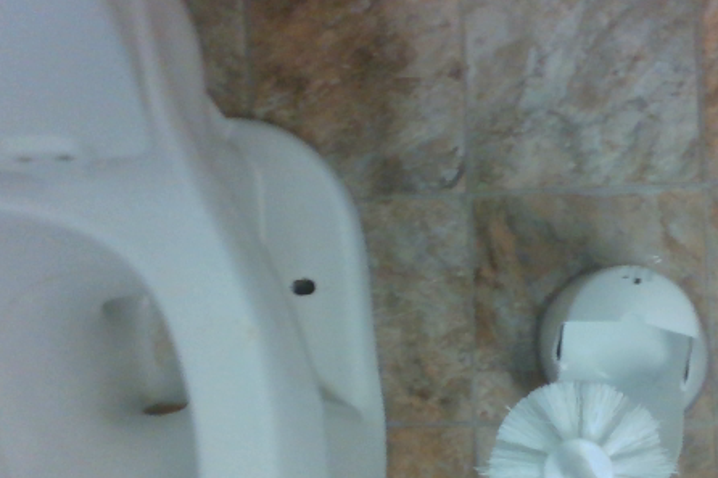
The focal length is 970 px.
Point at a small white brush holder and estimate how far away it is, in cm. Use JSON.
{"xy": [620, 329], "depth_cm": 69.7}
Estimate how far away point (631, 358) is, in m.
0.712
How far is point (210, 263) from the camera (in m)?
0.481
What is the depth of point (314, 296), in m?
0.844
